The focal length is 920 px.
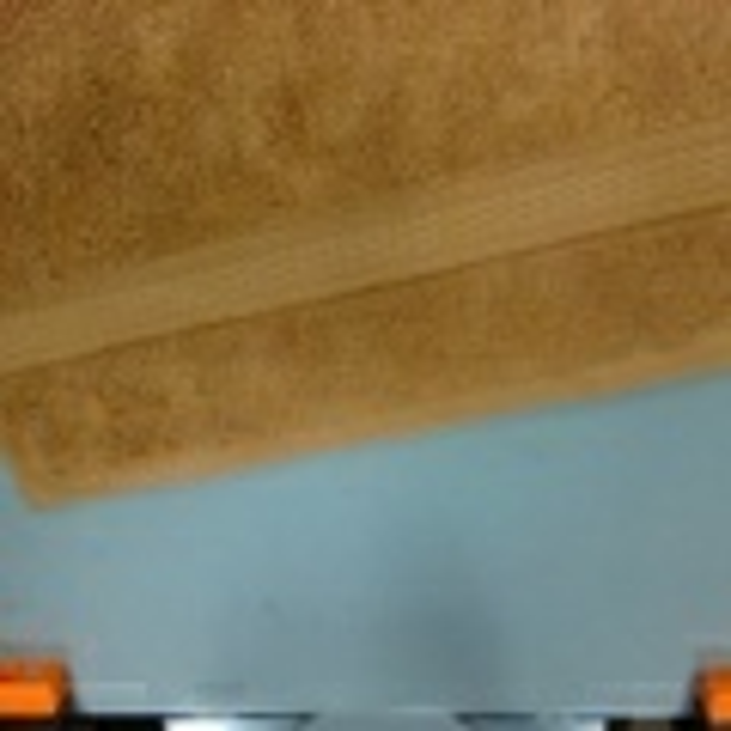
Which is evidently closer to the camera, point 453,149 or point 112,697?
point 453,149

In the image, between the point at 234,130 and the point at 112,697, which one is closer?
the point at 234,130

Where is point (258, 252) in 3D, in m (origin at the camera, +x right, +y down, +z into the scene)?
(-0.045, -0.047, 0.306)

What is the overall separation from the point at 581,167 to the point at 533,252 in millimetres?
31

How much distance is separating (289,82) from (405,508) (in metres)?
0.160

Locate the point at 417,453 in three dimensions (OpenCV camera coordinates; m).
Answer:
(0.008, 0.022, 0.346)

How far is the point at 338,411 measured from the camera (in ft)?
1.078

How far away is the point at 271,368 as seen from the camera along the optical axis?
322mm

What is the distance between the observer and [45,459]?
33.6 centimetres

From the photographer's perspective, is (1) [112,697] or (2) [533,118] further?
(1) [112,697]

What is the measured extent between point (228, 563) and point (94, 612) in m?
0.059

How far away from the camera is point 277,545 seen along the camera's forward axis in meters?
0.361

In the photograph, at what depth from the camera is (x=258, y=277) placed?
309 mm

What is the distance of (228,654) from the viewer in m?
0.381

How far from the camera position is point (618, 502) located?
0.352 m

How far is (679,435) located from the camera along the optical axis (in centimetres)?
34.1

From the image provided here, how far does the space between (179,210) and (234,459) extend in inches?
3.61

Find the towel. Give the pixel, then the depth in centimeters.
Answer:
[350, 197], 29.9 centimeters
